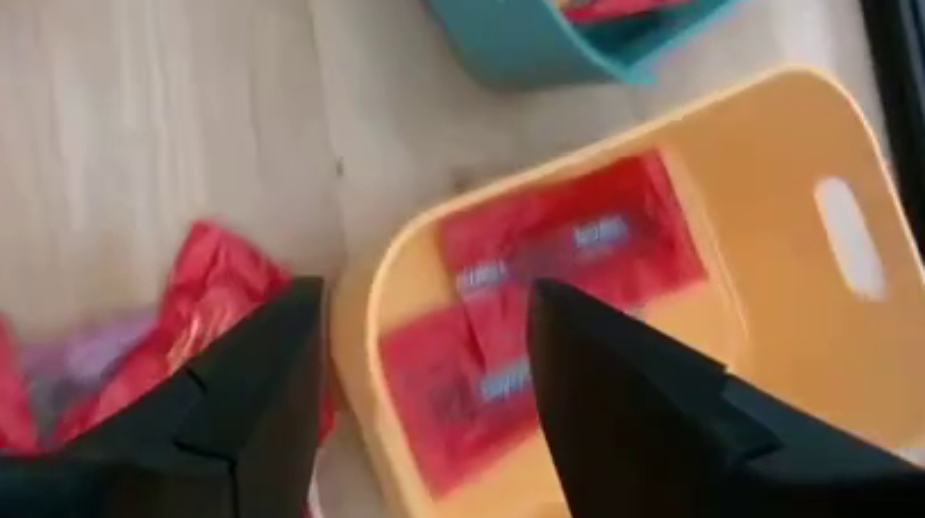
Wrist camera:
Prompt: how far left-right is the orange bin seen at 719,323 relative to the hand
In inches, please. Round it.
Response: 6 right

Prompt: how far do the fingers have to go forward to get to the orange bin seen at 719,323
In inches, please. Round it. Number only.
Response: 7

